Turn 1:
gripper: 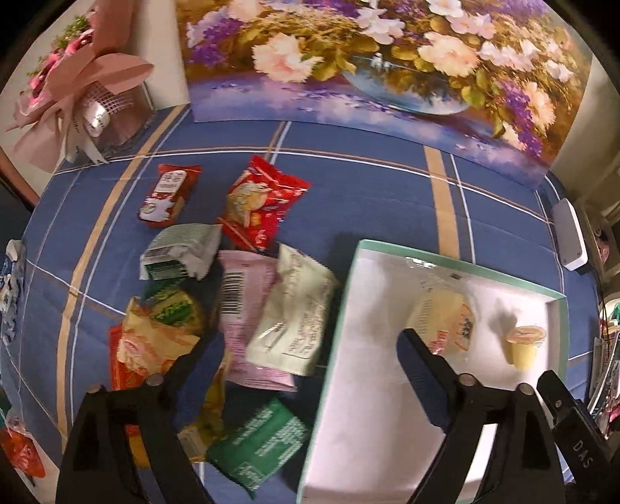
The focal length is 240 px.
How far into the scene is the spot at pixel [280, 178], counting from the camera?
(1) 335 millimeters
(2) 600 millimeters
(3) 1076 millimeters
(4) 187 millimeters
4
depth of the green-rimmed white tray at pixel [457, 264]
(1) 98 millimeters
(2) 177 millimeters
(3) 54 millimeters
2
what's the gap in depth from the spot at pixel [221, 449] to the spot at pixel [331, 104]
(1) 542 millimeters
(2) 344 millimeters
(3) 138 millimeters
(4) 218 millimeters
3
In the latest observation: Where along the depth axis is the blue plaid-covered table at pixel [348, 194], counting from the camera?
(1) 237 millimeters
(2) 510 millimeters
1
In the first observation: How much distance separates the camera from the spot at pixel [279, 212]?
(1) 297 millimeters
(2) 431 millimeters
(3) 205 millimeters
3
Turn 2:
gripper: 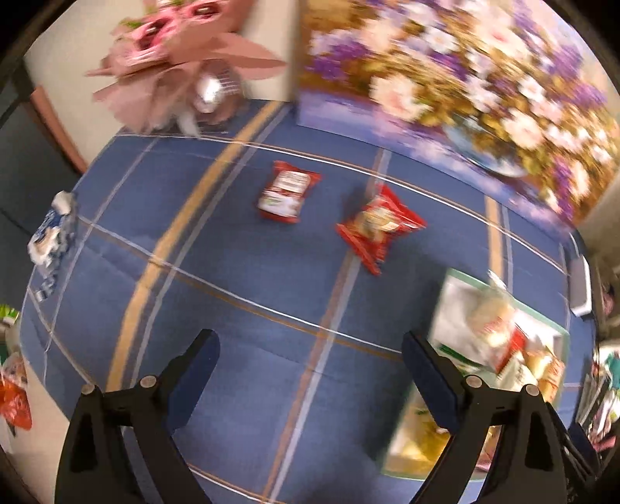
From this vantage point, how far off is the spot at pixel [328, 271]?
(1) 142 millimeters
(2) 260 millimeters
2
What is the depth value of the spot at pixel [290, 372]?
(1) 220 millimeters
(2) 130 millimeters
1
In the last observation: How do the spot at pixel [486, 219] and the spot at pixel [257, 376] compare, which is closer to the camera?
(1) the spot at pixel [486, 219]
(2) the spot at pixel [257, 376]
2
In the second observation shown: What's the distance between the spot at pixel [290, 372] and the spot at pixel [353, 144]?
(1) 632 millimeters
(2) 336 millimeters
2
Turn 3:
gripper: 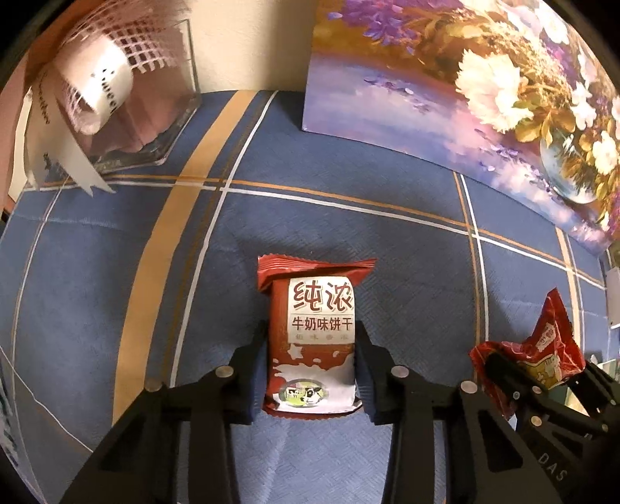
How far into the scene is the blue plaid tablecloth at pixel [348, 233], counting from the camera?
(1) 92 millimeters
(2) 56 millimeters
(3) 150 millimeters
3
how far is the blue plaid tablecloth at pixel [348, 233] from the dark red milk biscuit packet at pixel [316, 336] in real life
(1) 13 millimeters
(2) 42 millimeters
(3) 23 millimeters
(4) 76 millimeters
4
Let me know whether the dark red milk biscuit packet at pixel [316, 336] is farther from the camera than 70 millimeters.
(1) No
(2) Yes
2
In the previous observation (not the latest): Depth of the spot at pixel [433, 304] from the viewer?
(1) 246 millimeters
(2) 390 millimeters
1
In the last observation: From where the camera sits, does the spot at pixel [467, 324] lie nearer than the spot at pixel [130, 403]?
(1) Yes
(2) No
2
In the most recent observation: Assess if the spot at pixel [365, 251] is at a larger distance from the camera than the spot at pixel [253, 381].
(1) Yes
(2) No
1
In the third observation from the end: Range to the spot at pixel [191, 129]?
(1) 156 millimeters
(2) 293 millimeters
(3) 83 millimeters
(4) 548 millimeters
2
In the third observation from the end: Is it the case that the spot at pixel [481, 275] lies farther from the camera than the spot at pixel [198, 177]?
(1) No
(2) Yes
1
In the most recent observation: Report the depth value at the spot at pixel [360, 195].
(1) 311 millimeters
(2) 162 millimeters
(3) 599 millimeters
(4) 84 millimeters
2
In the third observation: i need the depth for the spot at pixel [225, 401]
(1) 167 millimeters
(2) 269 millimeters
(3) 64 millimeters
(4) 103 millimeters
3
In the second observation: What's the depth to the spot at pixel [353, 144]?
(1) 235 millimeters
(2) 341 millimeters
2
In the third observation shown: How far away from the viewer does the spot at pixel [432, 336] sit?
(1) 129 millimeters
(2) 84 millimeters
1
